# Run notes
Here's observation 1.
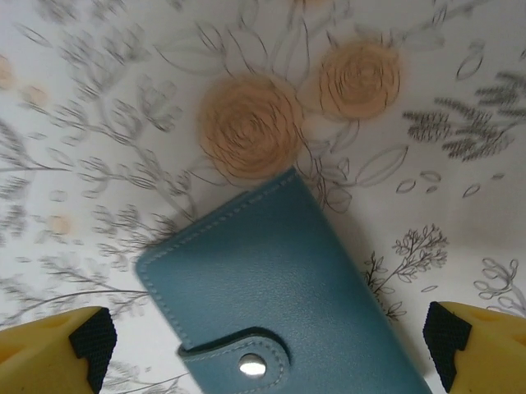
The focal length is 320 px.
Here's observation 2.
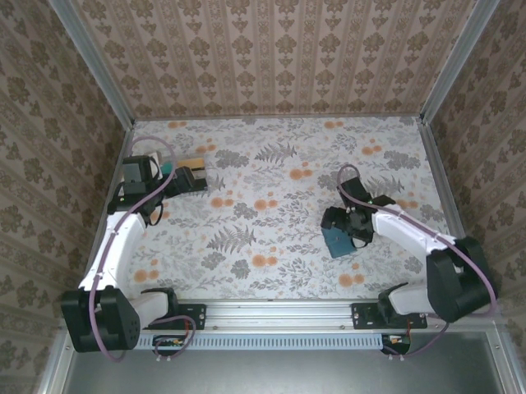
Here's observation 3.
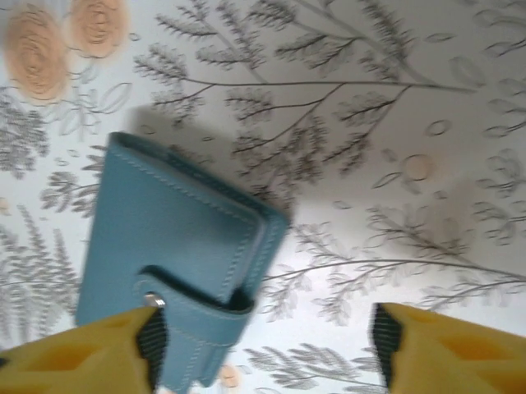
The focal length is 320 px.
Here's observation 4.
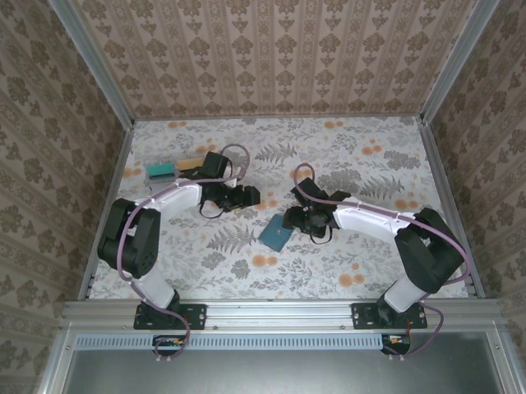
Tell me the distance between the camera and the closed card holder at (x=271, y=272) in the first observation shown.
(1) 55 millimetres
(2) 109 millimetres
2
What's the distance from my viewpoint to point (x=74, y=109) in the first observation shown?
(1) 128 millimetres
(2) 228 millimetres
1
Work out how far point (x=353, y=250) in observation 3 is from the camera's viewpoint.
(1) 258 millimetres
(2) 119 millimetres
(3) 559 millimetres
2
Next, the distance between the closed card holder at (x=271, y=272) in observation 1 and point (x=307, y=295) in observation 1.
15 millimetres
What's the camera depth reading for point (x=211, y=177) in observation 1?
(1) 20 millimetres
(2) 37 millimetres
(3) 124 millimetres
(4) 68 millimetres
3
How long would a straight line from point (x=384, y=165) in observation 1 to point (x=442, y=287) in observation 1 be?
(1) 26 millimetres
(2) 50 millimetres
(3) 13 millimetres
2
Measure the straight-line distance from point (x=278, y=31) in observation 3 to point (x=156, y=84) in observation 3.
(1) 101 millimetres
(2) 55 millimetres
2
